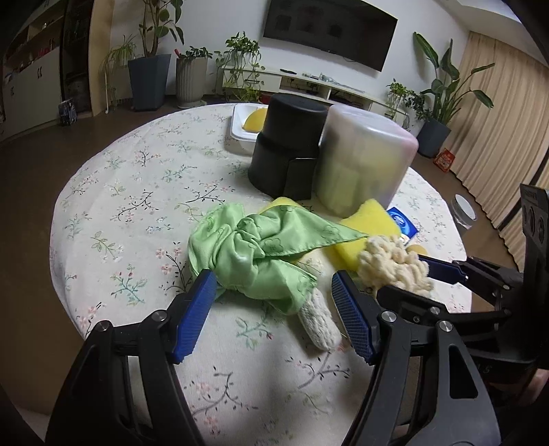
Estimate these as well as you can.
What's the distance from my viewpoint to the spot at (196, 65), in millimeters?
I'd estimate 1315 millimeters.
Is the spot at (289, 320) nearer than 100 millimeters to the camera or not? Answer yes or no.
no
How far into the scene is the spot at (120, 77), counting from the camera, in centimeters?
Close to 135.0 centimeters.
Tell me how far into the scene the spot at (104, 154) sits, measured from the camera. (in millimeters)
I'd say 261 millimeters.
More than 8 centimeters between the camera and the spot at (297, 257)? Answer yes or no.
yes
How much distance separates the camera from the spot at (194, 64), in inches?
It's 51.2 inches away.
